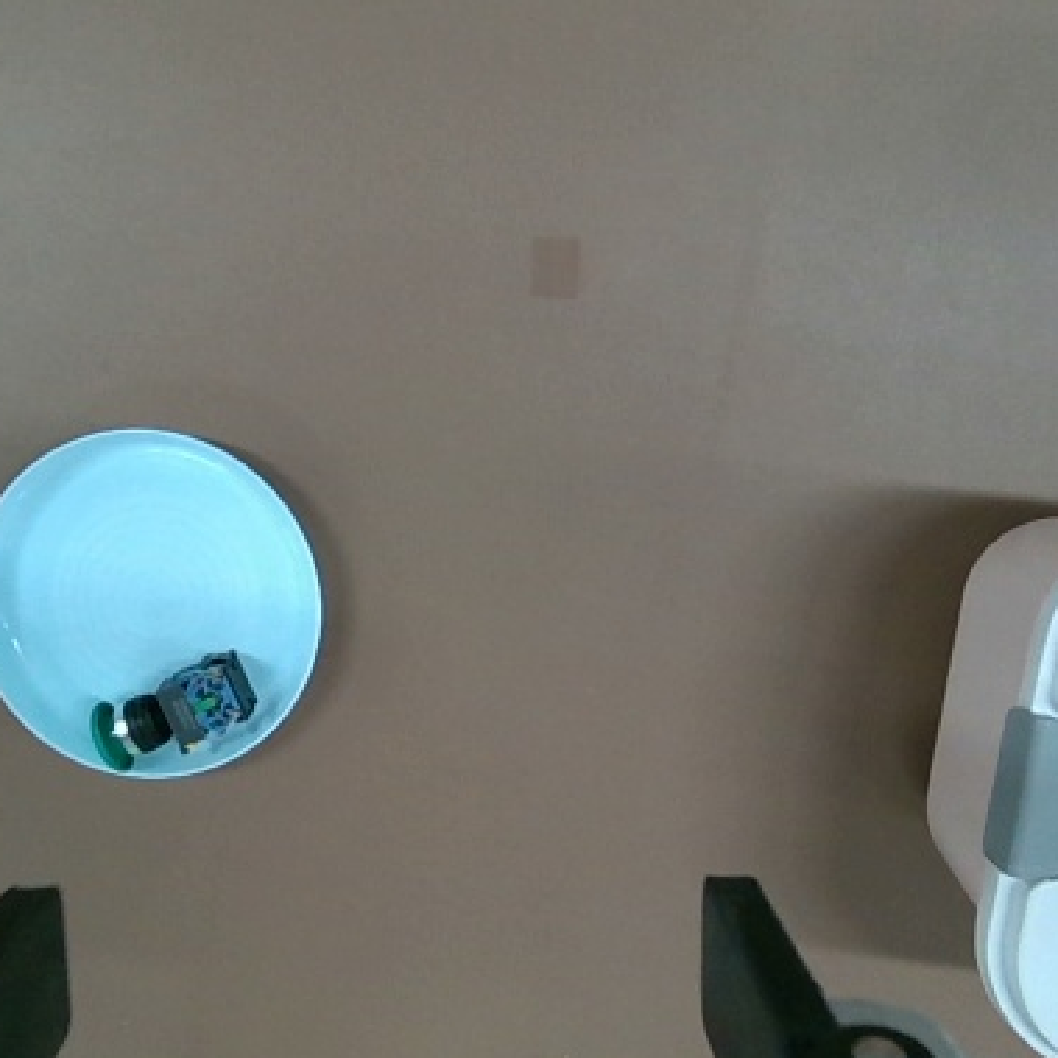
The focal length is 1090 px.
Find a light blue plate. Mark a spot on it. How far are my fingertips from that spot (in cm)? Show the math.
Where the fingertips would meet: pixel (390, 907), depth ~ 16.4 cm
Light blue plate: pixel (135, 554), depth ~ 57.1 cm
Ahead = object depth - fingertip depth = 57.1 - 16.4 = 40.7 cm
Right of the fingertips ~ -16.0 cm
Down from the fingertips ~ -3.3 cm
Total distance = sqrt(ahead**2 + right**2 + down**2) = sqrt(40.7**2 + (-16.0)**2 + (-3.3)**2) = 43.9 cm
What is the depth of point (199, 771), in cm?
58.5
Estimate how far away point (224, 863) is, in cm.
59.5
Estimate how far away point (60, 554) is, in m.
0.574
